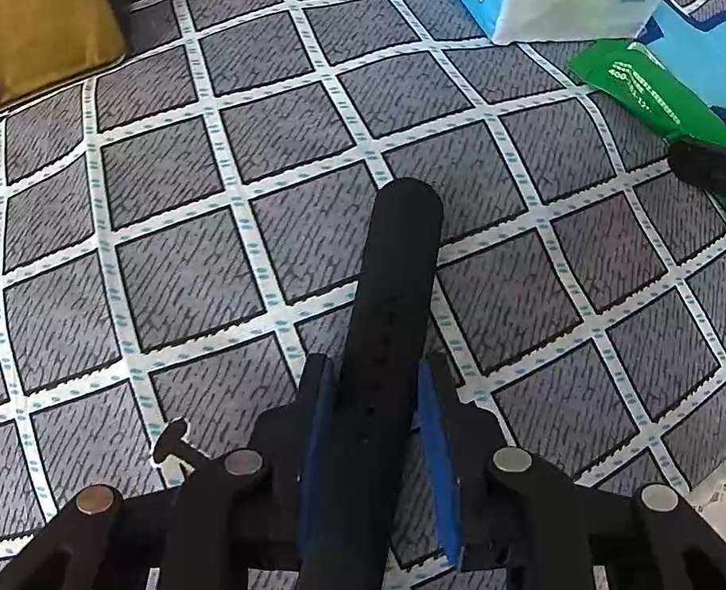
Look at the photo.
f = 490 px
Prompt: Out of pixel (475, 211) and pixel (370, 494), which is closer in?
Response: pixel (370, 494)

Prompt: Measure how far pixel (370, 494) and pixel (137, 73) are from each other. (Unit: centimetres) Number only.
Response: 16

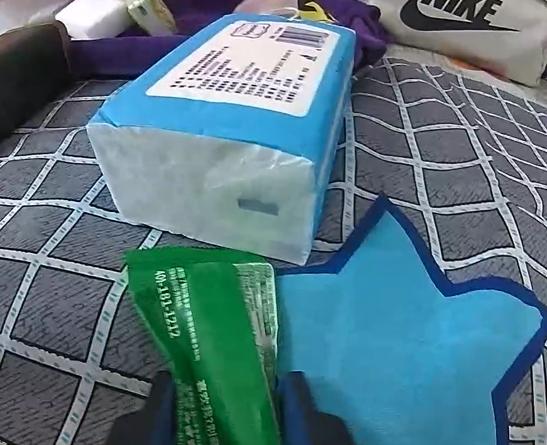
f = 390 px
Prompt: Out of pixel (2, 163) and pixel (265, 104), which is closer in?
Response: pixel (265, 104)

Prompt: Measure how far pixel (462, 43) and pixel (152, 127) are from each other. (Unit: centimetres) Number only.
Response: 40

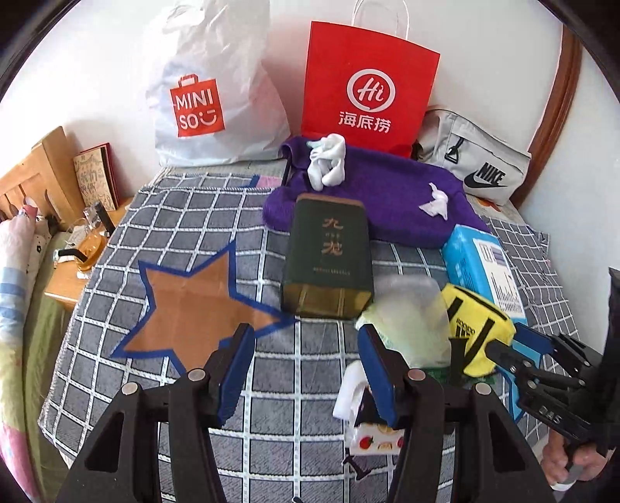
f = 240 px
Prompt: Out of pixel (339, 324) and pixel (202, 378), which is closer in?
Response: pixel (202, 378)

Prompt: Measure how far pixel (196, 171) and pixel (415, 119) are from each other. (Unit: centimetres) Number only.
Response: 41

